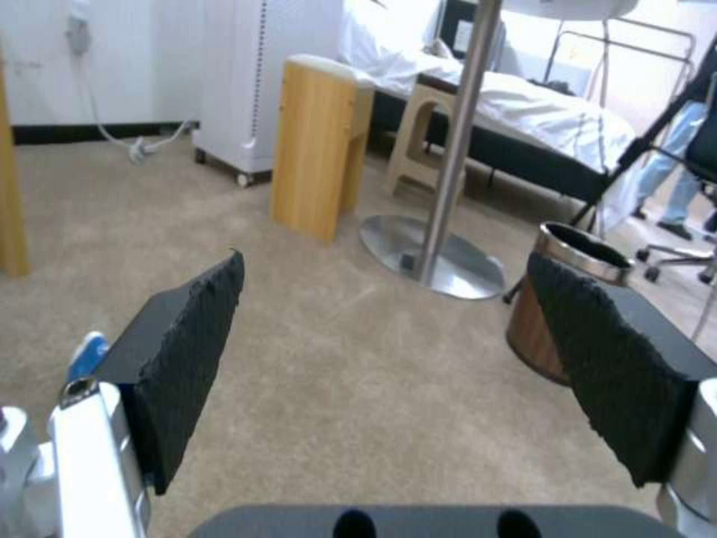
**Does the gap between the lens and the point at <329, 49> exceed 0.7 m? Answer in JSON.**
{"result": true}

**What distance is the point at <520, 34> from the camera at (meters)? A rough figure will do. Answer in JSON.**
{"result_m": 4.7}

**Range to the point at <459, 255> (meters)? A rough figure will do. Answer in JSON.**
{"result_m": 1.5}

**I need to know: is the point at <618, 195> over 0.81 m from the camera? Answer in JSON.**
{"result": true}

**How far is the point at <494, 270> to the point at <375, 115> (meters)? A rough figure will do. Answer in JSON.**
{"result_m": 1.4}

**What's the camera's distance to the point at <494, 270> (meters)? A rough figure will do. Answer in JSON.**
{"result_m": 1.4}

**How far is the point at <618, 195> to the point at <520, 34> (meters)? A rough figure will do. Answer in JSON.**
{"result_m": 3.7}

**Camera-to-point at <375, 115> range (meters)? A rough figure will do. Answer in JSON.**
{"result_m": 2.5}

